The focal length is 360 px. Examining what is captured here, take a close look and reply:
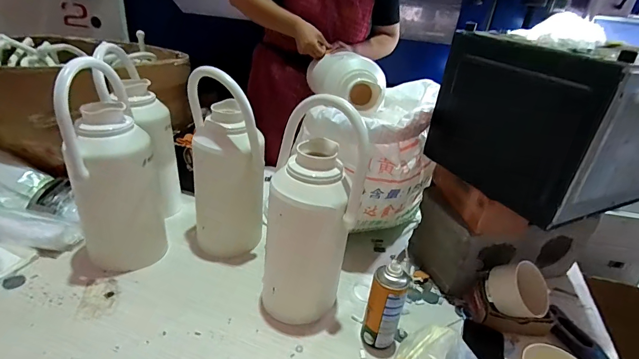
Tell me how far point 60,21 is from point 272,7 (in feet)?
5.348

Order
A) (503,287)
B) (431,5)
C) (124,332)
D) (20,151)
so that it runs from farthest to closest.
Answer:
1. (431,5)
2. (20,151)
3. (503,287)
4. (124,332)

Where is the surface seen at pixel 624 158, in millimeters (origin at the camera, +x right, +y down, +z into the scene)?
(492, -35, 582)

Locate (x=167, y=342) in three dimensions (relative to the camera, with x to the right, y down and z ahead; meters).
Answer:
(-0.279, 0.300, 0.661)

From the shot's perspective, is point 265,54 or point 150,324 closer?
point 150,324

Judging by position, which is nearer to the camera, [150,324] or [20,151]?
[150,324]

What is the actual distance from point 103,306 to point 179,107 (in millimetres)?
616

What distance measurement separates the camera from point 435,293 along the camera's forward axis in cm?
85.1

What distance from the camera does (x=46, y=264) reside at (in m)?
0.811

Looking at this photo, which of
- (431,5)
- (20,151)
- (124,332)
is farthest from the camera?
(431,5)

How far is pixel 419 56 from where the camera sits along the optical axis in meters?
1.997

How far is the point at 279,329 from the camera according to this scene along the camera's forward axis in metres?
0.721

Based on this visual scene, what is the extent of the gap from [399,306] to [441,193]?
1.207 feet

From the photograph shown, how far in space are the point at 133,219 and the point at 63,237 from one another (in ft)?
0.695

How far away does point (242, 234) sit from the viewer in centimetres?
87.5

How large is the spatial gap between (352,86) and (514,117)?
35.8cm

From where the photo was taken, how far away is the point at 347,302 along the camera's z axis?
2.623ft

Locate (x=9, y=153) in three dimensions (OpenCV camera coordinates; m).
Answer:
(-0.945, -0.080, 1.101)

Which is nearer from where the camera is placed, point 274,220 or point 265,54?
point 274,220

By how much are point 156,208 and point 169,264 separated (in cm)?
13.2

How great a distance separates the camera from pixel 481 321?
0.764 meters

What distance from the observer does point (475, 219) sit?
74.3cm

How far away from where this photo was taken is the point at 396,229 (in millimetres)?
1053
